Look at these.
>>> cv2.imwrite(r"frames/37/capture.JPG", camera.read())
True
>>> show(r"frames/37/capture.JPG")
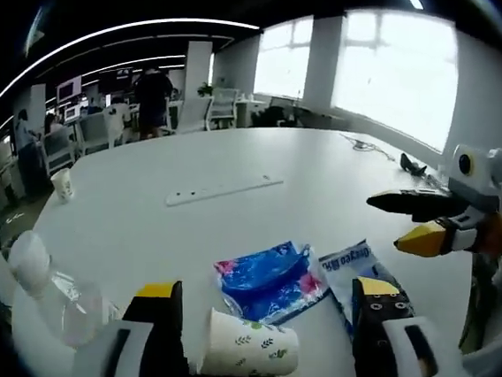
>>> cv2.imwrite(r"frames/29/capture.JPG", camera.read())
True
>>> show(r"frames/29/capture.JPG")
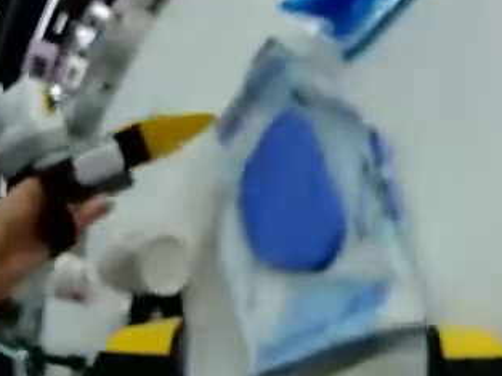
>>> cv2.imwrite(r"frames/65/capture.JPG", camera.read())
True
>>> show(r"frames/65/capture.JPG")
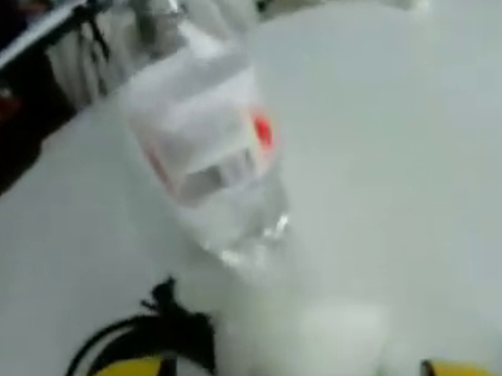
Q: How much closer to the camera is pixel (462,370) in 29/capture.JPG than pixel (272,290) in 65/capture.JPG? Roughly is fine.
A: 10 centimetres
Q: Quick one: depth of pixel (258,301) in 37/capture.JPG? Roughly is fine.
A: about 19 centimetres
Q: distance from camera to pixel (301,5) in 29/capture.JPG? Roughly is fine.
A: about 21 centimetres
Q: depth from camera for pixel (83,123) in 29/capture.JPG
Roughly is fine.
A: about 271 centimetres
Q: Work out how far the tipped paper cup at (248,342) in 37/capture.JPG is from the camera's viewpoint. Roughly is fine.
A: about 11 centimetres
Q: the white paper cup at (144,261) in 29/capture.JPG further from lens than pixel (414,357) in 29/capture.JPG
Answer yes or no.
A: yes
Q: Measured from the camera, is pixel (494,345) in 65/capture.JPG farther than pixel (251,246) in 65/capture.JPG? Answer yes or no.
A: no
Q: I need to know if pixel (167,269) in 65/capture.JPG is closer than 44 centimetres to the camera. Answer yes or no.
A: yes
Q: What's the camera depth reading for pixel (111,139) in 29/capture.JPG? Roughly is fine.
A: about 21 centimetres
